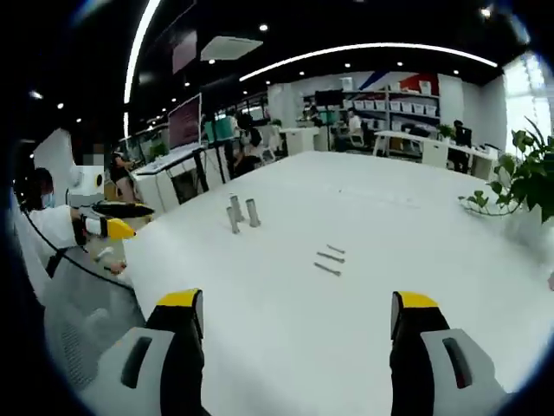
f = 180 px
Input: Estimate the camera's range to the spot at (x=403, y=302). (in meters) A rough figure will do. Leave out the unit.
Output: 0.11
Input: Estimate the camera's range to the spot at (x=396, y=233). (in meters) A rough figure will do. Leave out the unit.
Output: 0.31
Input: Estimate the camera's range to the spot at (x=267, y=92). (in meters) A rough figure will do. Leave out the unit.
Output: 4.60
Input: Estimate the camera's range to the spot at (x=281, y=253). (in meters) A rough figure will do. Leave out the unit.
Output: 0.32
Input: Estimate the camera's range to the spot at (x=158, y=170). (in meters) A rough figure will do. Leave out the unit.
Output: 0.57
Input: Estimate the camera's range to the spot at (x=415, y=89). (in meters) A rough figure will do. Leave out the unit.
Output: 2.84
